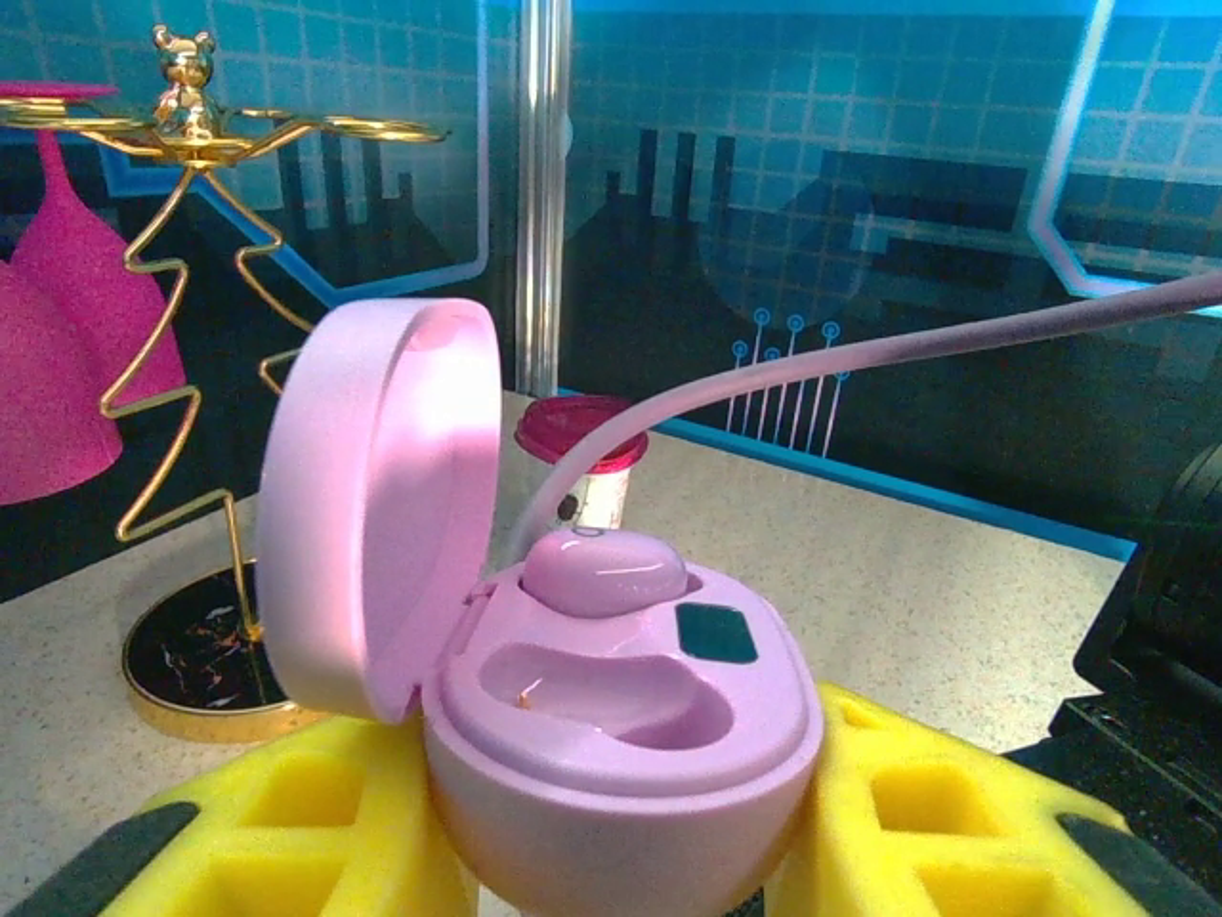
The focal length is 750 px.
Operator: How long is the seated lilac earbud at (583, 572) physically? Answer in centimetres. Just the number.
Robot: 2.0
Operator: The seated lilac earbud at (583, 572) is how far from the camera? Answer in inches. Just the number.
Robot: 3.5
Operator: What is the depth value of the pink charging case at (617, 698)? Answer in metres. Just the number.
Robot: 0.074
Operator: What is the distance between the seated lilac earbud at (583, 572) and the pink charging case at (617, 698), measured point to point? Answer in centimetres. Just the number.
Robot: 1.8
